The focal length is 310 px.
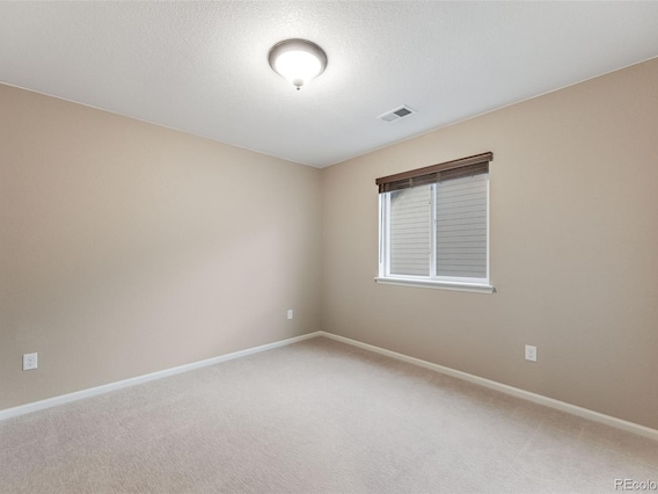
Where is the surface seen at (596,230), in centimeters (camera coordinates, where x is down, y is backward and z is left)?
(-12, -233, -192)

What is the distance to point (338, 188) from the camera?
4355 millimetres

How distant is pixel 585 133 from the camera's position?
238 cm

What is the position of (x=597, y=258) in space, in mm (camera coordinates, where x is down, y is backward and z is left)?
(79, -2325, -1922)

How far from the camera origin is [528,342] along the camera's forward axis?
2627mm

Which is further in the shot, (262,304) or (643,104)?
(262,304)

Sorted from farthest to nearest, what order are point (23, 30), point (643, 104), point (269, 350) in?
point (269, 350), point (643, 104), point (23, 30)

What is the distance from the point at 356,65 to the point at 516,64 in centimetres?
107

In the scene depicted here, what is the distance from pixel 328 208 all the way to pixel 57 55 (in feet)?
10.3

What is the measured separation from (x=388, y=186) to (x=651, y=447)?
115 inches

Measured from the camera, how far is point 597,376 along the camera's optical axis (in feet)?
7.58

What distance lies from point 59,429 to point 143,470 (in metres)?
0.88

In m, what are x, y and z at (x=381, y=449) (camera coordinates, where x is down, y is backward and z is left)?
(1.23, -1.93, -0.32)

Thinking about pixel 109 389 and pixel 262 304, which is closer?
pixel 109 389

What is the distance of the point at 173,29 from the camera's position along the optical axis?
5.78 feet

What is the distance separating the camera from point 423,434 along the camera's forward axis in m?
2.10

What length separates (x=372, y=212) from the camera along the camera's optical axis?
3.92m

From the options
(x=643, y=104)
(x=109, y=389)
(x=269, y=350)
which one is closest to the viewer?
(x=643, y=104)

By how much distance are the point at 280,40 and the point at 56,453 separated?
2820 millimetres

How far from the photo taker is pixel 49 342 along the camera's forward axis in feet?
7.90

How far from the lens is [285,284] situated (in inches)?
163

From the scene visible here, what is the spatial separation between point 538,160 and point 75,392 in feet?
13.8

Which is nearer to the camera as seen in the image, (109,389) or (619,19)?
(619,19)
